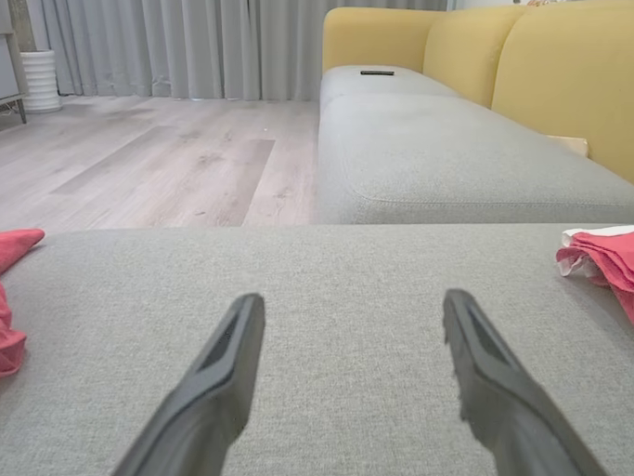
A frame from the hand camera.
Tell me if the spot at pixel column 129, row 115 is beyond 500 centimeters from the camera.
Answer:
no
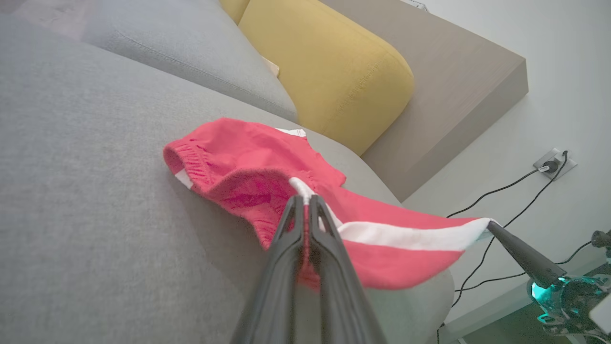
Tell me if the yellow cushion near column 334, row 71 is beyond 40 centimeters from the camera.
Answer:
yes
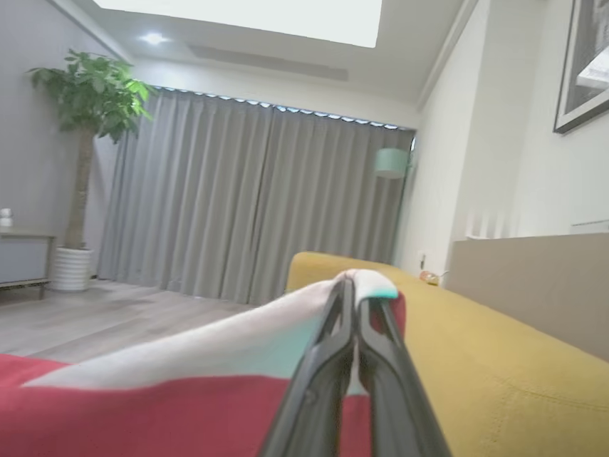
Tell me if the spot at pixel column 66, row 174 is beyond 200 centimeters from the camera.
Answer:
yes
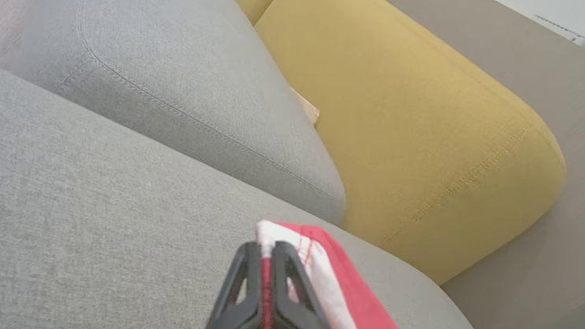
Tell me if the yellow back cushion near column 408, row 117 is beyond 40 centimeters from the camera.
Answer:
yes
